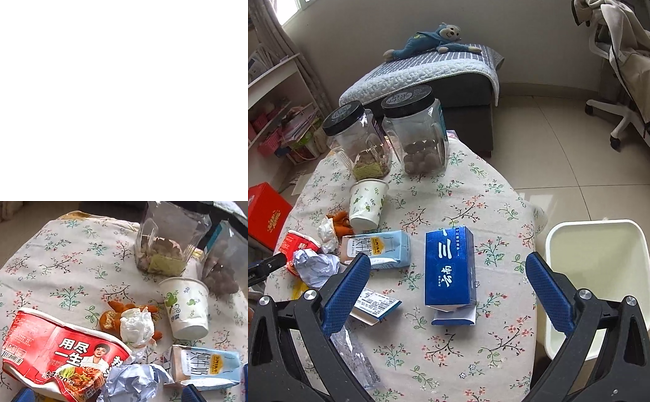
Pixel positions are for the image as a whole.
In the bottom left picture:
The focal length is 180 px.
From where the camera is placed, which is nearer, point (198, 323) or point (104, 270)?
point (198, 323)

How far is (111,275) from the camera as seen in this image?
1.024 ft

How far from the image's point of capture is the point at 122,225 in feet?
1.299

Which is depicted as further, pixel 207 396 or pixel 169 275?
pixel 169 275

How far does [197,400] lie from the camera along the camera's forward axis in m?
0.087

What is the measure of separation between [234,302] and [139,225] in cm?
27.3

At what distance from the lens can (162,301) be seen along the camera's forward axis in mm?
297

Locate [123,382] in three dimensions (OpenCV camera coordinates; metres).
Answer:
(0.000, 0.066, 0.139)

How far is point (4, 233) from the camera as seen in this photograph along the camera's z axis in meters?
0.774

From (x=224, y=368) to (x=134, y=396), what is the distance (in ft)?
0.493

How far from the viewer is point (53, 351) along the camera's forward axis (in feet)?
0.587

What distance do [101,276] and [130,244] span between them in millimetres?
111

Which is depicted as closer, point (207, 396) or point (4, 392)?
point (4, 392)

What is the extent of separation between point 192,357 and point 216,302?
161 mm

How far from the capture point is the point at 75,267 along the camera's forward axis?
1.021ft

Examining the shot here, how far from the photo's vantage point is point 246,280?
303mm

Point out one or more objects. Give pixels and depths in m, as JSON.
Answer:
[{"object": "red bowl", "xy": [58, 358], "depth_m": 0.174}, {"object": "paper ball", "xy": [126, 393], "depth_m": 0.143}]

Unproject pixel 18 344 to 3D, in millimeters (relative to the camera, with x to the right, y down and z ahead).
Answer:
(-113, 43, 169)
